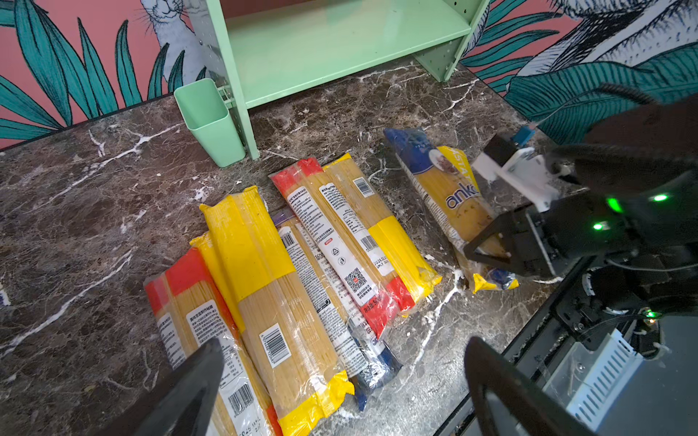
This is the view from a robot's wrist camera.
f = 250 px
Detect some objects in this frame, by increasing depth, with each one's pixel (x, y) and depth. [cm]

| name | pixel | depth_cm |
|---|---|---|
| yellow noodle package | [285, 338] | 29.3 |
| yellow noodle package | [189, 310] | 30.9 |
| yellow noodle package | [442, 177] | 35.4 |
| yellow noodle package | [204, 243] | 35.6 |
| yellow noodle package | [419, 278] | 36.3 |
| green metal shelf | [284, 52] | 40.6 |
| green plastic bin | [204, 112] | 41.2 |

